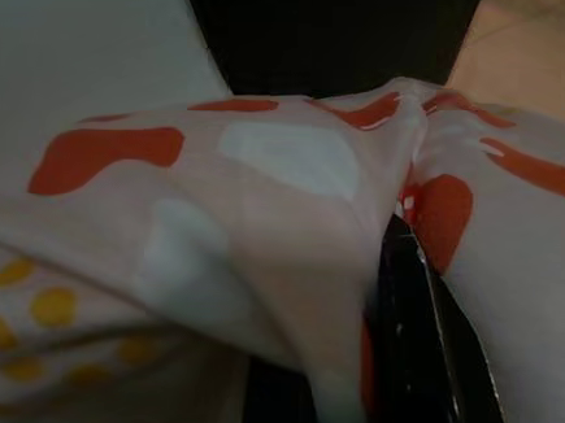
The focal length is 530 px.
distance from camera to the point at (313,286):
7.2 cm
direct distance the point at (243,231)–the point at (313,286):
1.3 cm
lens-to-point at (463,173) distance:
10.1 cm
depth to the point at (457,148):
11.0 cm
